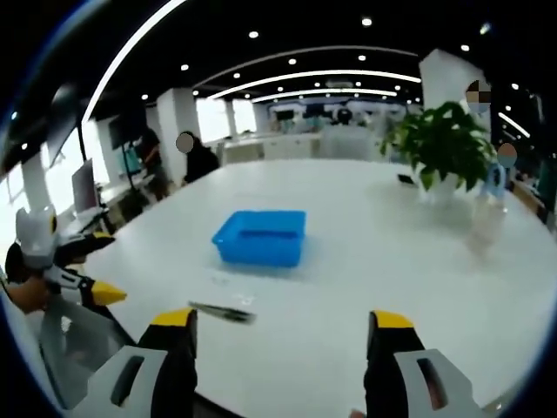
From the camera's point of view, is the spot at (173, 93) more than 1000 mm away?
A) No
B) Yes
B)

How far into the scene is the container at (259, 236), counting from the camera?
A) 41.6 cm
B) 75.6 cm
A)

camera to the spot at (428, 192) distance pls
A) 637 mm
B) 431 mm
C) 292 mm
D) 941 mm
B)

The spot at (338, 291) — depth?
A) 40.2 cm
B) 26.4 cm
B)

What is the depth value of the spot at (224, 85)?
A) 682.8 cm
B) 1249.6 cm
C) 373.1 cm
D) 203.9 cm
C)

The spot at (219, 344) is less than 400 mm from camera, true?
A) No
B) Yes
B)

